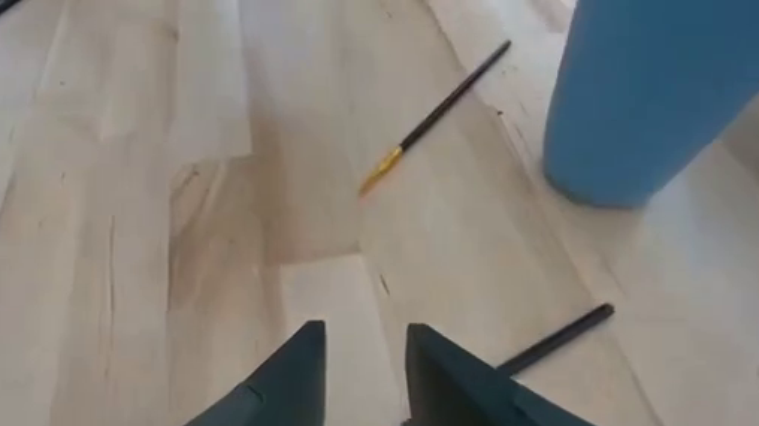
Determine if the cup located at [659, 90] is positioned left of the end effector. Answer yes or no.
No

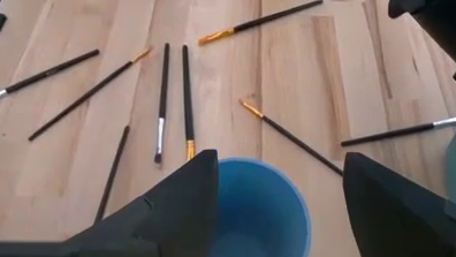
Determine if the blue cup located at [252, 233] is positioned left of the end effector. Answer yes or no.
Yes

